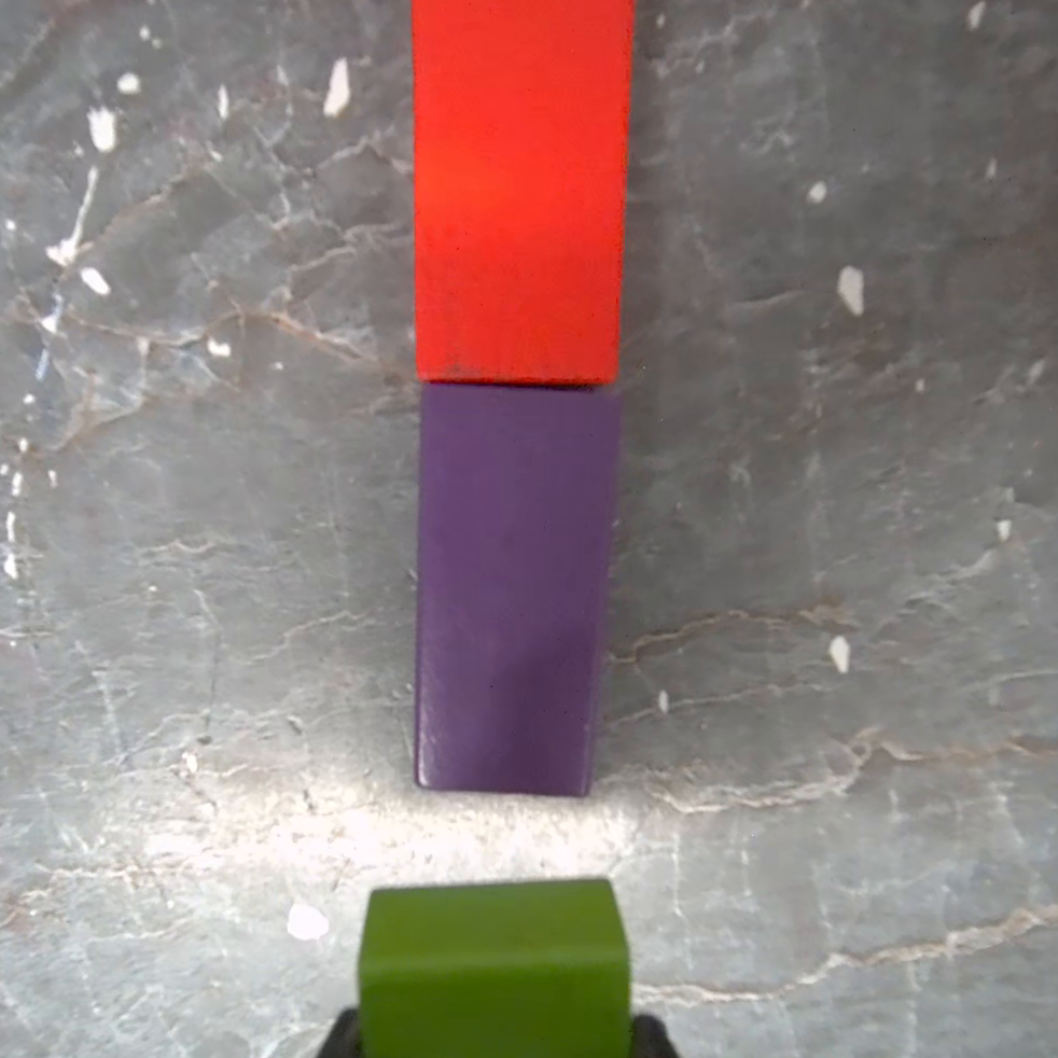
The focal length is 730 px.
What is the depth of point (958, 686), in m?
0.13
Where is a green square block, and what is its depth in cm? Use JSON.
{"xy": [495, 992], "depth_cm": 8.1}
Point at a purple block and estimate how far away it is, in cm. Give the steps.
Pixel: (509, 590)
Edge pixels: (509, 793), (520, 387)
Size in the image = sqrt((520 - 509)^2 + (793 - 387)^2) = 406 px
True size: about 6.0 cm
Distance from the camera = focal length * true size / size in the image = 730 * 6.0 / 406 = 10.8 cm
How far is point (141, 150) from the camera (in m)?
0.11
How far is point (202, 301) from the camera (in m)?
0.12
